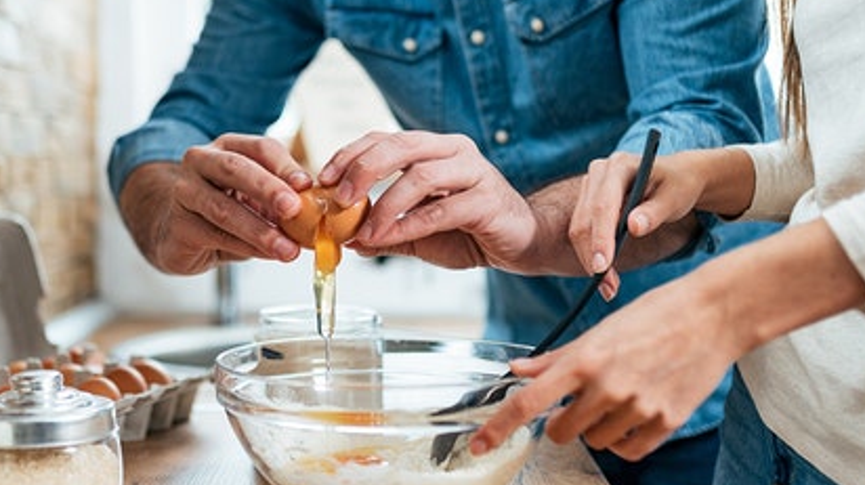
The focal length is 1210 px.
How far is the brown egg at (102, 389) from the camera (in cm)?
106.9
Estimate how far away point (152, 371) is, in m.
1.19
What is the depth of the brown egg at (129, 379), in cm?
112.6
